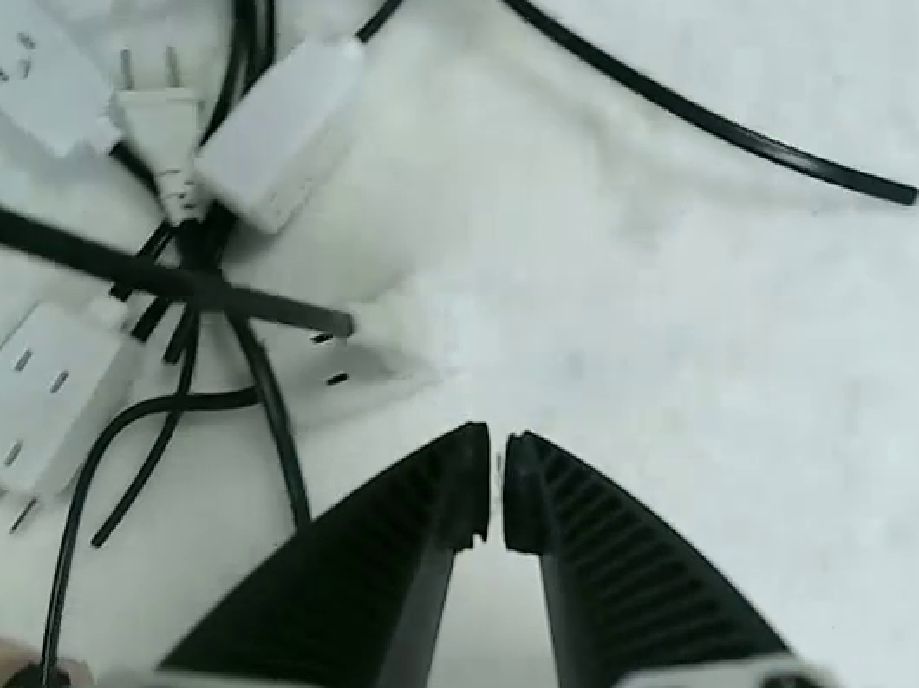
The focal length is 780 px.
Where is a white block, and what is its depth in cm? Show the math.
Pixel: (286, 130)
Endpoints: (229, 207), (361, 42)
Span in pixels = sqrt((361 - 229)^2 + (207 - 42)^2) = 211 px
Real span ≈ 5.9 cm
Distance = focal length * real span / span in pixels = 780 * 5.9 / 211 = 21.8 cm
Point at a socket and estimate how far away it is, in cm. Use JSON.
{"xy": [42, 390], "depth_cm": 21.1}
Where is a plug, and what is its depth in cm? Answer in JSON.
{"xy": [155, 118], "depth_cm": 22.6}
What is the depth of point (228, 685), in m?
0.077
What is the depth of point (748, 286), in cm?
21.6
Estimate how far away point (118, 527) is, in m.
0.235
